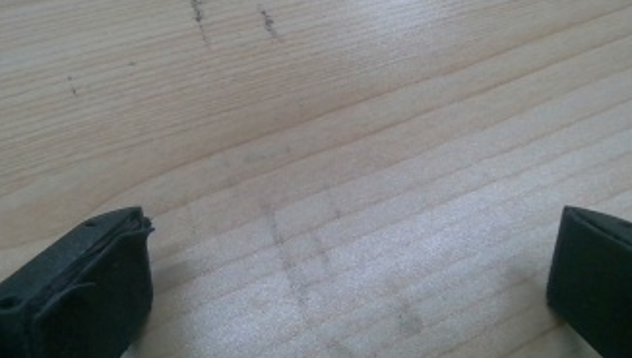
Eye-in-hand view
The distance between the lens and the point at [503, 146] is 118 millimeters.
The point at [456, 128] is at a depth of 120 millimeters.
The depth of the point at [192, 192] is 109 millimeters.
